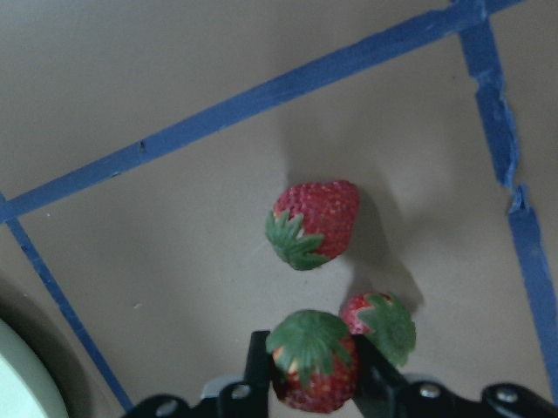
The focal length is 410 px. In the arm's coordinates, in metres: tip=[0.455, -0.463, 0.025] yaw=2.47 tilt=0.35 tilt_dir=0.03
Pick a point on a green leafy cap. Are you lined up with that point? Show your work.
Green leafy cap: pixel (309, 335)
Going straight down, the gripper lands at: (310, 355)
Gap right in the image ≈ 0.003 m
Gap up in the image ≈ 0.022 m
Image right, in the arm's axes = (cos(yaw), sin(yaw)) = (cos(2.47), sin(2.47)) = (-0.783, 0.622)
Image up, in the arm's axes = (-sin(yaw), cos(yaw)) = (-0.622, -0.783)
Move = gap right × image right + gap up × image up = 0.003 × (-0.783, 0.622) + 0.022 × (-0.622, -0.783) = (-0.016, -0.015) m
New position = tip + move = (0.455, -0.463) + (-0.016, -0.015) = (0.439, -0.478) m
Length of the move = √((-0.016)² + (-0.015)²) = 0.022 m
Lined up (within 0.02 m)? 0.022 ≥ 0.02, so no
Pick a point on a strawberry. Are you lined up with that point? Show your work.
Strawberry: pixel (310, 219)
Going straight down, the gripper lands at: (310, 355)
Gap right in the image ≈ -0.002 m
Gap up in the image ≈ 0.055 m
Image right, in the arm's axes = (cos(yaw), sin(yaw)) = (cos(2.47), sin(2.47)) = (-0.783, 0.622)
Image up, in the arm's axes = (-sin(yaw), cos(yaw)) = (-0.622, -0.783)
Move = gap right × image right + gap up × image up = -0.002 × (-0.783, 0.622) + 0.055 × (-0.622, -0.783) = (-0.033, -0.044) m
New position = tip + move = (0.455, -0.463) + (-0.033, -0.044) = (0.422, -0.507) m
Length of the move = √((-0.033)² + (-0.044)²) = 0.055 m
Lined up (within 0.02 m)? 0.055 ≥ 0.02, so no
